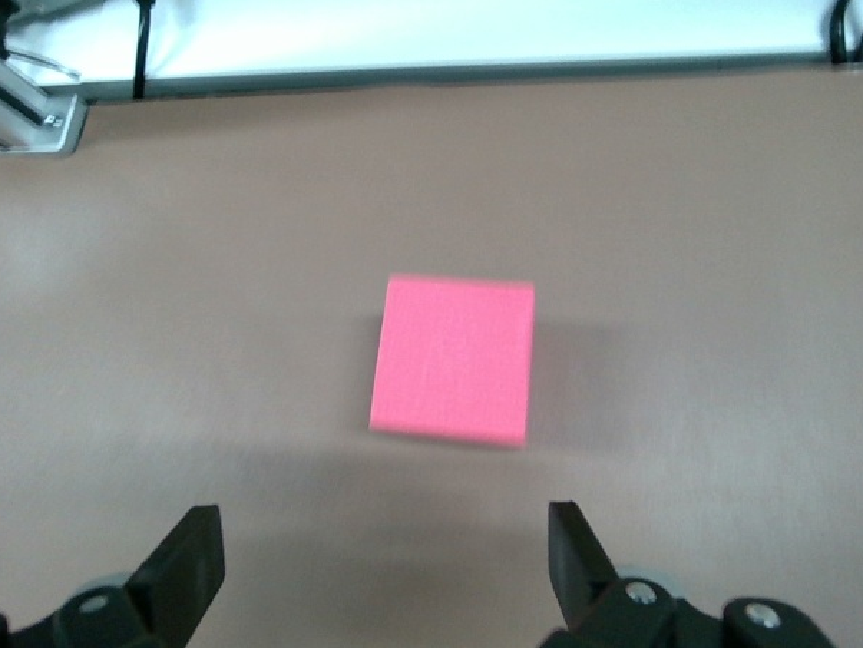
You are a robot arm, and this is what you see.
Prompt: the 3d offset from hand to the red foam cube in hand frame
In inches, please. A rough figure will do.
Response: right by 1 inch, up by 1 inch, forward by 2 inches

